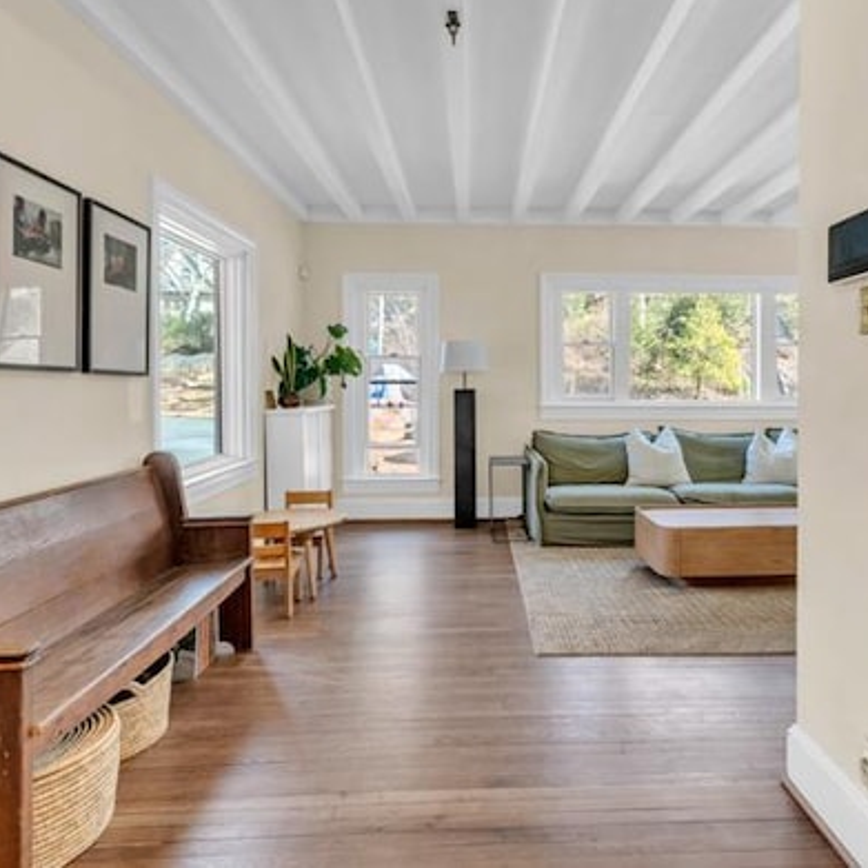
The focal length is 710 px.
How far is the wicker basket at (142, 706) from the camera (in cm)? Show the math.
Opposite edges: (172, 650), (122, 760)
Physical size ~ 40.6 cm
Apparent size = sqrt((172 - 122)**2 + (760 - 650)**2) = 121 px
Distance = focal length * physical size / apparent size = 710 * 40.6 / 121 = 238.2 cm
